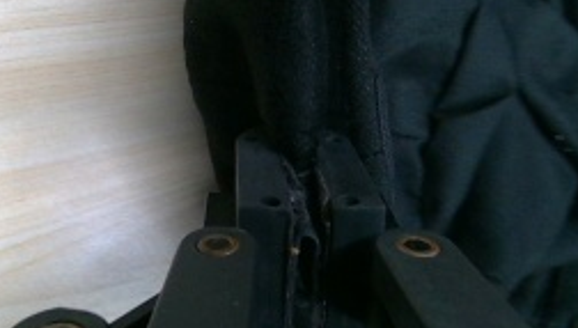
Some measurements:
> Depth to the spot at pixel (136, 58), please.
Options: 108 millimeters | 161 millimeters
161 millimeters
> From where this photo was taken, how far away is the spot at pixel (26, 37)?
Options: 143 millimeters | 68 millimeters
143 millimeters
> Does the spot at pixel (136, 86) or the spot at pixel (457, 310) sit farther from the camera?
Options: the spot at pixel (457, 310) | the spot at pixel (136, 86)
the spot at pixel (136, 86)
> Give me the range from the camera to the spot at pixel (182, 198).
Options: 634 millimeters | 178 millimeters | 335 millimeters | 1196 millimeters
178 millimeters
